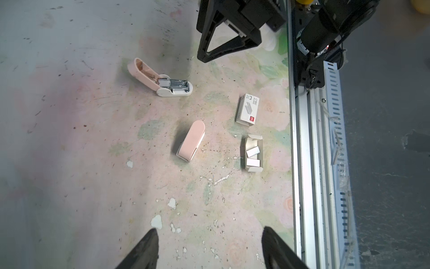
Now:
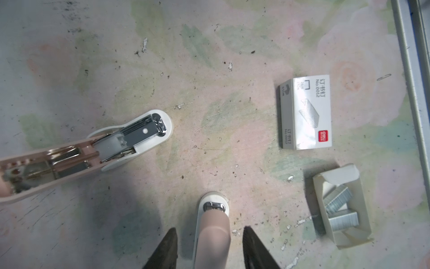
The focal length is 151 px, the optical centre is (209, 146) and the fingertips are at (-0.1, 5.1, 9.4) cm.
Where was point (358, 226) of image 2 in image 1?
[259, 166]
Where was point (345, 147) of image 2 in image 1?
[262, 133]
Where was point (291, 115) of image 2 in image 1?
[241, 106]
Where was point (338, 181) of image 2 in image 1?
[253, 138]
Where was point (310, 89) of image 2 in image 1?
[251, 99]
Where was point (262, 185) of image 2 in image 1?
[222, 133]
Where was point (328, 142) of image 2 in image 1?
[253, 122]
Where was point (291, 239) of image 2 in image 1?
[228, 164]
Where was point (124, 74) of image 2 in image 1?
[179, 64]
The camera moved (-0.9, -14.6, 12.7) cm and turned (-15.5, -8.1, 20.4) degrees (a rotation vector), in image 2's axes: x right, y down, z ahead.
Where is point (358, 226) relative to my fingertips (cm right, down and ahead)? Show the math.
In image 1: (259, 166)
Lens distortion: small
Without the rotation = (259, 166) rotated by (15.5, 8.1, -20.4) degrees = (282, 101)
Parallax in y = 101 - 226 = -125 px
Pixels from centre = 101 - 146 = -45 px
Depth = (focal length * move down - pixels from centre * move ahead) / parallax = (151 * (-14.6) - (-45) * 12.7) / (-125) = (-2204.6 - (-571.5)) / (-125) = -1633.1 / (-125) = 13.1 cm
Right of the camera ≈ 13.0 cm
Down from the camera ≈ 6.4 cm
Offset = (right, down, depth) - fingertips = (13.0, 6.4, 13.1) - (-0.1, 5.1, 9.4) = (13.1, 1.3, 3.7) cm
Would the fingertips close on that exact spot? no
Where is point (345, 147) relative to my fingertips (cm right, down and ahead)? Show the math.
In image 1: (262, 133)
Lens distortion: small
Without the rotation = (262, 133) rotated by (15.5, 8.1, -20.4) degrees = (276, 63)
Parallax in y = 63 - 147 = -84 px
Pixels from centre = 63 - 146 = -83 px
Depth = (focal length * move down - pixels from centre * move ahead) / parallax = (151 * (-14.6) - (-83) * 12.7) / (-84) = (-2204.6 - (-1054.1)) / (-84) = -1150.5 / (-84) = 13.7 cm
Right of the camera = (x - centre x) * depth / focal length = (345 - 209) * 13.7 / 151 = 12.3 cm
Down from the camera = (y - centre y) * depth / focal length = (147 - 146) * 13.7 / 151 = 0.1 cm
Offset = (right, down, depth) - fingertips = (12.3, 0.1, 13.7) - (-0.1, 5.1, 9.4) = (12.4, -5.0, 4.3) cm
Would the fingertips close on that exact spot? no
